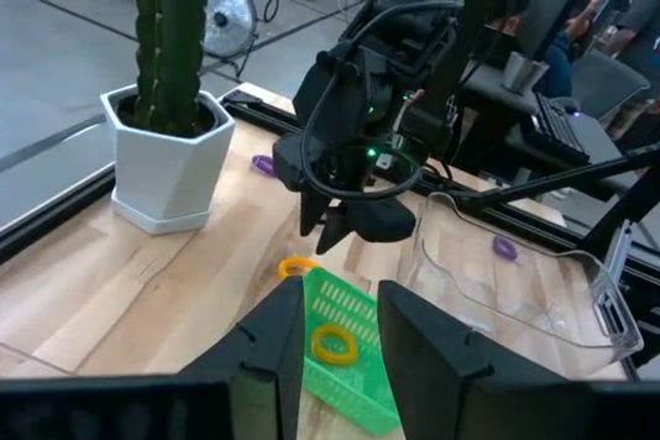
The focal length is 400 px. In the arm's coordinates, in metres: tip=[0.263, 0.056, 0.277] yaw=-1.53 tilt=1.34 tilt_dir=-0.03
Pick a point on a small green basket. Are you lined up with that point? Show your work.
Small green basket: at (368, 402)
Spot straight below the gripper: below the image
Error right in the image ≈ 0.108 m
Error up in the image ≈ 0.124 m
Image right, in the arm's axes = (cos(yaw), sin(yaw)) = (cos(-1.53), sin(-1.53)) = (0.041, -0.999)
Image up, in the arm's axes = (-sin(yaw), cos(yaw)) = (0.999, 0.041)
Move = error right · image right + error up · image up = 0.108 · (0.041, -0.999) + 0.124 · (0.999, 0.041) = (0.128, -0.103) m
Goal = tip + move = (0.263, 0.056) + (0.128, -0.103) = (0.391, -0.047) m
Distance to move = √(0.128² + (-0.103)²) = 0.164 m
Lined up (within 0.02 m)? 0.164 ≥ 0.02, so no
